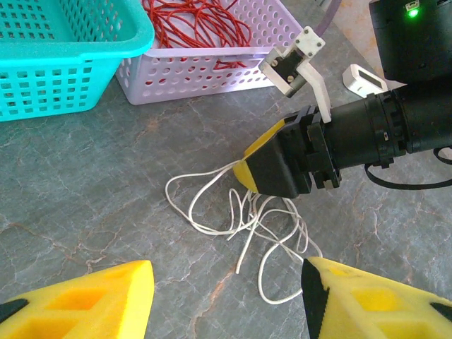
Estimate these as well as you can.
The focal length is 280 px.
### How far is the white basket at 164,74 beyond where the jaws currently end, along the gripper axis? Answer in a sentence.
The approach-axis offset between the TCP and the white basket at 164,74 is 21.7 cm.

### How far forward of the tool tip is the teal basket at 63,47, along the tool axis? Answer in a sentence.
The along-axis distance from the fingertips to the teal basket at 63,47 works out to 11.8 cm.

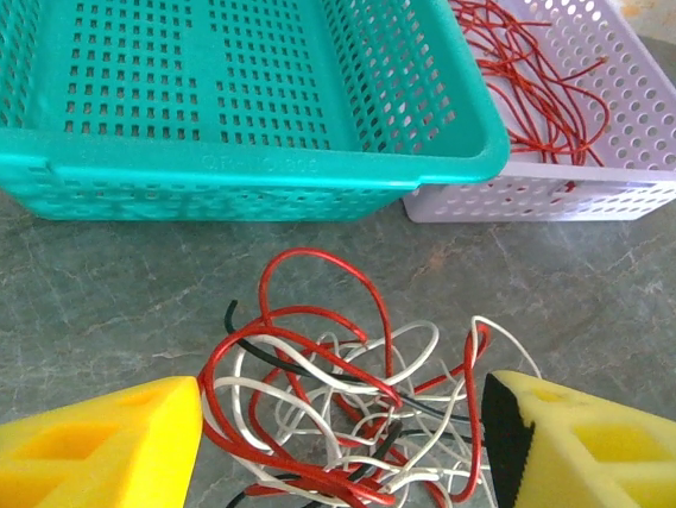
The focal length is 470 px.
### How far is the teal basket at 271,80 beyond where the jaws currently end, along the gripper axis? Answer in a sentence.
The approach-axis offset between the TCP and the teal basket at 271,80 is 28.5 cm.

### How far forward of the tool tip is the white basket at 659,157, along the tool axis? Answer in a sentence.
The along-axis distance from the fingertips to the white basket at 659,157 works out to 31.2 cm.

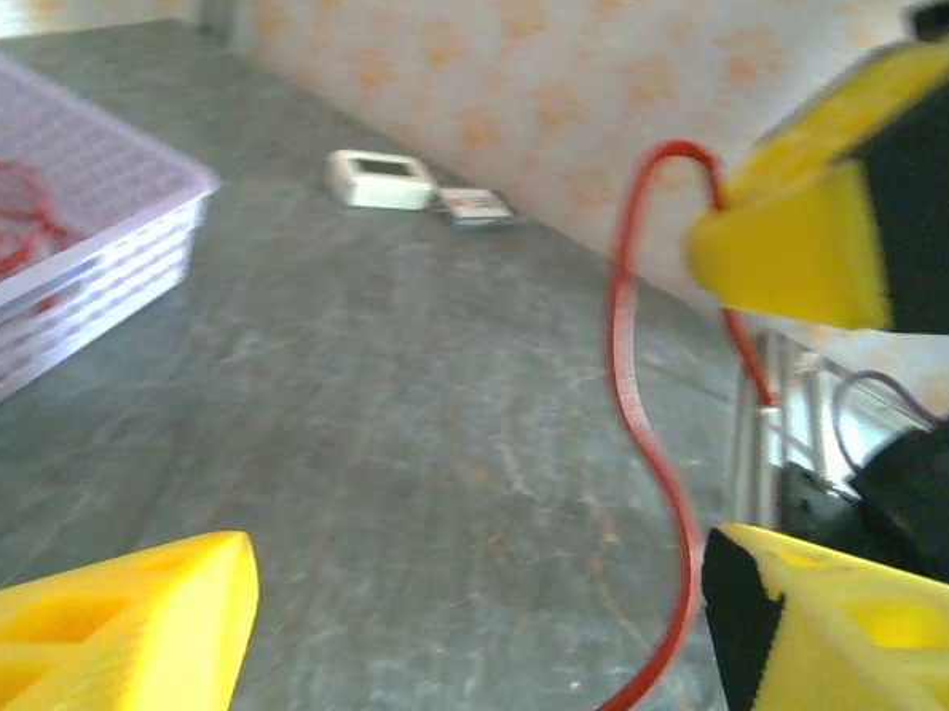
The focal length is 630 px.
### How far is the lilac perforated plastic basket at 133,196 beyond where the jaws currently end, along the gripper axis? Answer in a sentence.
The approach-axis offset between the TCP and the lilac perforated plastic basket is 30.4 cm.

